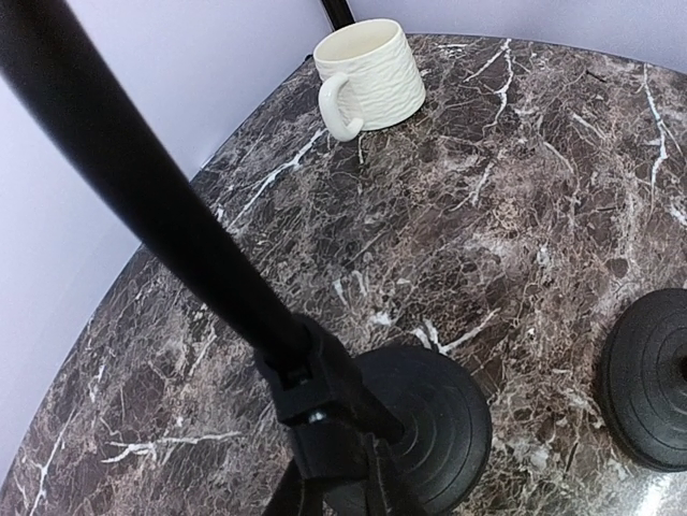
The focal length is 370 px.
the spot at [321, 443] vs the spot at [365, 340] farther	The spot at [365, 340].
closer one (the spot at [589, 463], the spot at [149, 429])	The spot at [589, 463].
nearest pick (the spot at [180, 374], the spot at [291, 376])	The spot at [291, 376].
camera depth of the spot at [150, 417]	275 mm.
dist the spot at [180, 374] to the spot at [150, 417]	50 mm.
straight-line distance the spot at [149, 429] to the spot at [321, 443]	273 mm.
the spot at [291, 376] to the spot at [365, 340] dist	166 mm.
